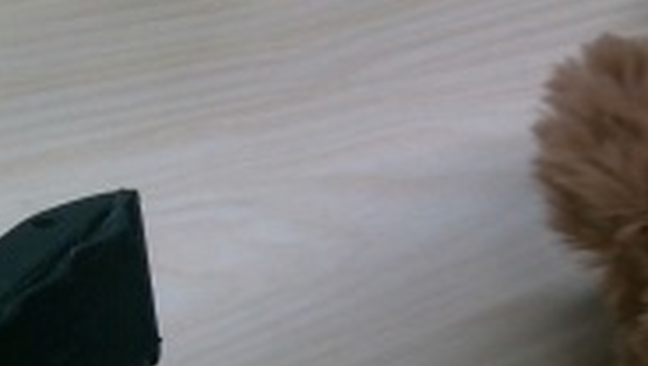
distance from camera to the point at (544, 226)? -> About 226 mm.
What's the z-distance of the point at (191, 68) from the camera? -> About 256 mm.
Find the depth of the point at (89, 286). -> About 79 mm.
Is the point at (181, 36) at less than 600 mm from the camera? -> Yes.
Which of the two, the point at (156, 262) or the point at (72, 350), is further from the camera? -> The point at (156, 262).
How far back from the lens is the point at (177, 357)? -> About 210 mm.
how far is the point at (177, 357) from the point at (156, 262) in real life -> About 28 mm.
